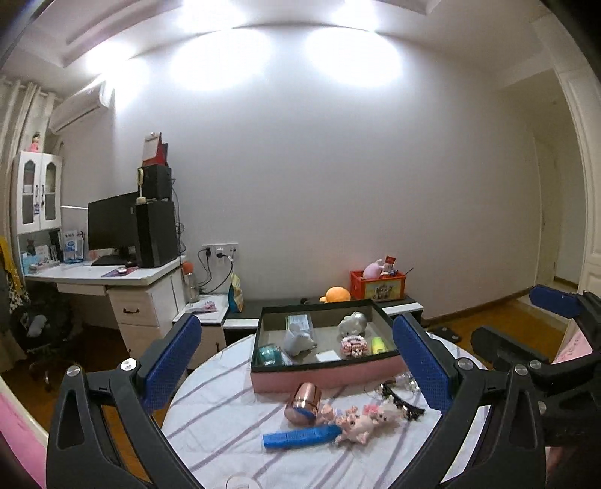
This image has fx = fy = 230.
<question>how far away is point (233, 157) from point (327, 175)
In m, please. A rough figure will do.</question>
<answer>0.6 m</answer>
<question>depth of point (348, 363)
In m, please. A rough figure will do.</question>
<answer>0.3 m</answer>
<question>Work out how far point (246, 345) is from the camera's viewpoint. In m, please. A rough figure will do.</question>
<answer>0.5 m</answer>
<question>Need the closer of point (446, 250) and point (233, 157) to the camera.</question>
<answer>point (233, 157)</answer>
<question>Need depth of point (449, 193) from the camera. In m, please. A rough figure will do.</question>
<answer>1.5 m</answer>
<question>Camera-to-point (327, 175) range (m)? A rough figure will do.</question>
<answer>1.4 m</answer>
<question>Could you work out the distance between point (449, 193) and point (446, 250) (m)? A rough figure will do.</question>
<answer>0.5 m</answer>
<question>How far does point (243, 384) sit from point (348, 363) (m)? A rough figure will do.</question>
<answer>0.2 m</answer>
